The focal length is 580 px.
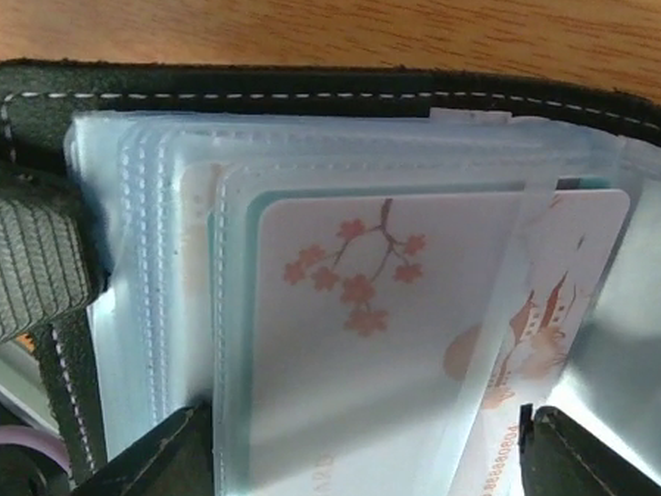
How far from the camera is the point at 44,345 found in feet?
0.294

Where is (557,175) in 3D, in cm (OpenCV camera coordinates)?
(3.3, -1.1, 8.2)

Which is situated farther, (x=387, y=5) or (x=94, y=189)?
(x=387, y=5)

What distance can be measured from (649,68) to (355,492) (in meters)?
0.086

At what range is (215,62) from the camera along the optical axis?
0.131m

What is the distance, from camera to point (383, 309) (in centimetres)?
8.4

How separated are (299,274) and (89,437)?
51 millimetres

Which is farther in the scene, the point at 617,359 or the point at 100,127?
the point at 617,359

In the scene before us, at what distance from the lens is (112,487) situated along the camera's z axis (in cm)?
6.9

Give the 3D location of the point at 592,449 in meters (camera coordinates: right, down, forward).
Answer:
(0.034, 0.026, 0.073)

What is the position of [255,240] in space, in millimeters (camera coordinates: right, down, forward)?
(-9, -1, 73)

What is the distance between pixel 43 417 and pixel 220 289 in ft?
0.726

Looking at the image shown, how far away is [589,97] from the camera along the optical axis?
0.287ft

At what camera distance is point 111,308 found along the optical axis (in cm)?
8.2

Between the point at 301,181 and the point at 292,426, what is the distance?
4.1 cm

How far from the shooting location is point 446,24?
9.8 centimetres

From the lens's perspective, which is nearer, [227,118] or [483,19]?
[227,118]

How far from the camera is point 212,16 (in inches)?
4.98

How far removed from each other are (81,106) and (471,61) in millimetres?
62

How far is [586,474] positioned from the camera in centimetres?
6.9
